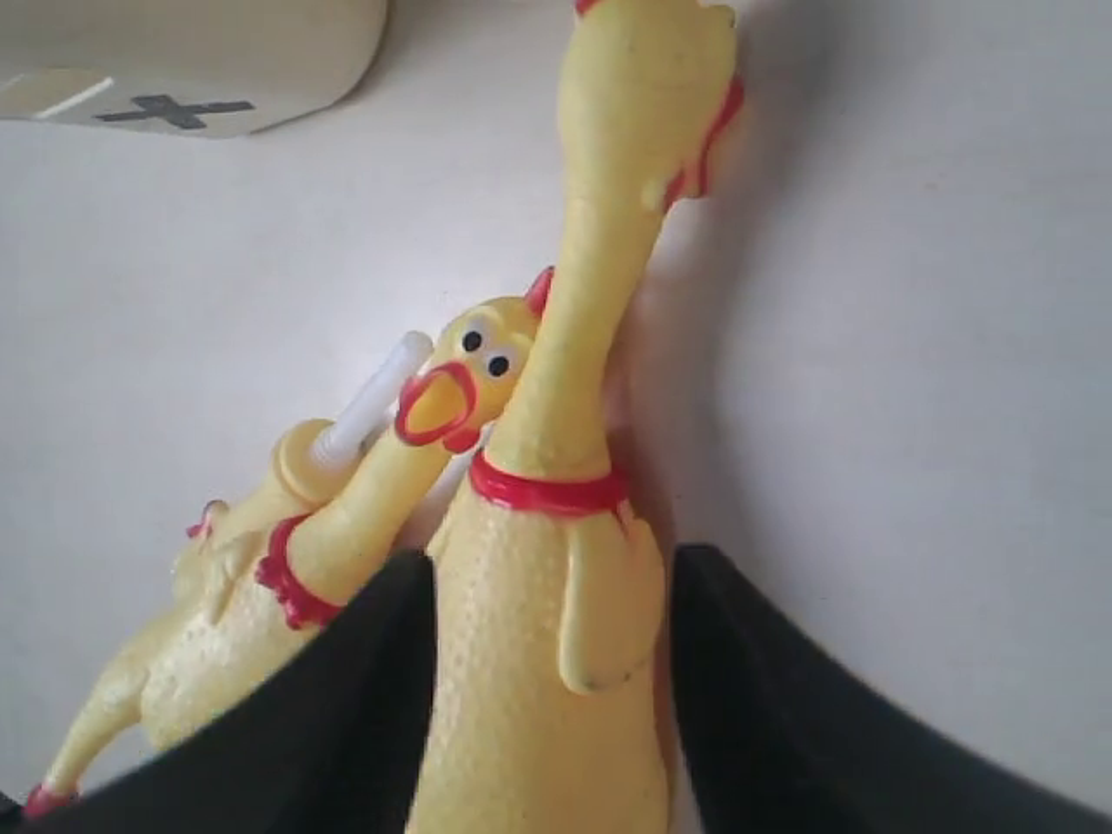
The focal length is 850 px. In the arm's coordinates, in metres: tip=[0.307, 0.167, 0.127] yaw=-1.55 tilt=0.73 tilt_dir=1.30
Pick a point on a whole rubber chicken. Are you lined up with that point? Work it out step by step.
Whole rubber chicken: pixel (549, 569)
Spot straight below the gripper: (896, 443)
Error right in the picture ≈ -0.067 m
Error up in the picture ≈ -0.036 m
Picture right, in the arm's axes = (cos(yaw), sin(yaw)) = (cos(-1.55), sin(-1.55)) = (0.021, -1.000)
Picture up, in the arm's axes = (-sin(yaw), cos(yaw)) = (1.000, 0.021)
Move = error right · picture right + error up · picture up = -0.067 · (0.021, -1.000) + (-0.036) · (1.000, 0.021) = (-0.037, 0.066) m
New position = tip + move = (0.307, 0.167) + (-0.037, 0.066) = (0.270, 0.233) m
Distance to move = √((-0.037)² + 0.066²) = 0.076 m
Lined up (within 0.02 m)? 0.076 ≥ 0.02, so no
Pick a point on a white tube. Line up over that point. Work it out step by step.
White tube: pixel (337, 443)
Spot straight below the gripper: (896, 443)
Error right in the picture ≈ -0.213 m
Error up in the picture ≈ -0.033 m
Picture right, in the arm's axes = (cos(yaw), sin(yaw)) = (cos(-1.55), sin(-1.55)) = (0.021, -1.000)
Picture up, in the arm's axes = (-sin(yaw), cos(yaw)) = (1.000, 0.021)
Move = error right · picture right + error up · picture up = -0.213 · (0.021, -1.000) + (-0.033) · (1.000, 0.021) = (-0.037, 0.212) m
New position = tip + move = (0.307, 0.167) + (-0.037, 0.212) = (0.270, 0.379) m
Distance to move = √((-0.037)² + 0.212²) = 0.215 m
Already lined up (within 0.02 m)? 0.215 ≥ 0.02, so no
